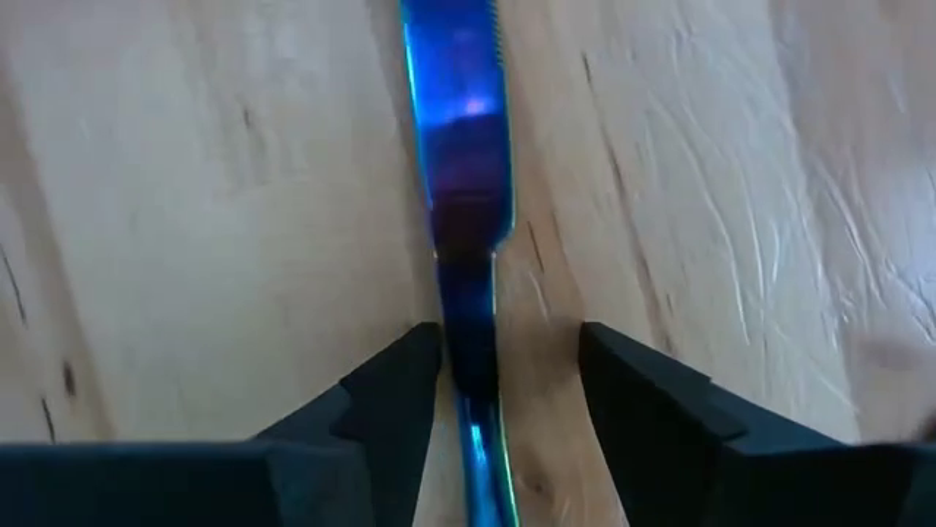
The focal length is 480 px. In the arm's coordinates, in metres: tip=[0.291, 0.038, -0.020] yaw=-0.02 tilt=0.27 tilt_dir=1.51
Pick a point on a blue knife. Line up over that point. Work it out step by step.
Blue knife: at (457, 117)
Spot straight below the gripper: (515, 346)
Offset right in the picture ≈ -0.013 m
Offset up in the picture ≈ 0.048 m
Picture right, in the arm's axes = (cos(yaw), sin(yaw)) = (cos(-0.02), sin(-0.02)) = (1.000, -0.020)
Picture up, in the arm's axes = (-sin(yaw), cos(yaw)) = (0.020, 1.000)
Move = offset right × picture right + offset up × picture up = -0.013 × (1.000, -0.020) + 0.048 × (0.020, 1.000) = (-0.012, 0.048) m
Goal = tip + move = (0.291, 0.038) + (-0.012, 0.048) = (0.279, 0.086) m
Distance to move = √((-0.012)² + 0.048²) = 0.049 m
Already lined up (within 0.02 m)? 0.049 ≥ 0.02, so no
